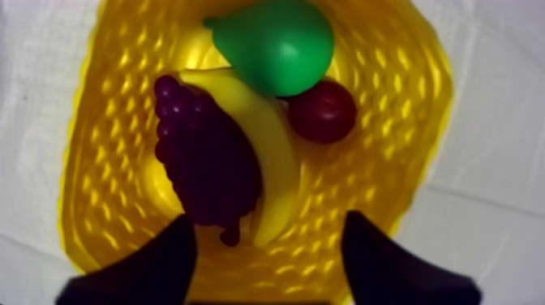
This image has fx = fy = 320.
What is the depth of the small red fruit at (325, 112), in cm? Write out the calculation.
Real span ~ 4.5 cm
Opposite edges: (293, 129), (353, 99)
Span in the image = sqrt((353 - 293)**2 + (129 - 99)**2) = 67 px
Depth = focal length * real span / span in the image = 320 * 4.5 / 67 = 21.5 cm
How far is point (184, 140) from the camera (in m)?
0.19
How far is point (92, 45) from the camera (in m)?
0.11
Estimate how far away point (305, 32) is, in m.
0.17
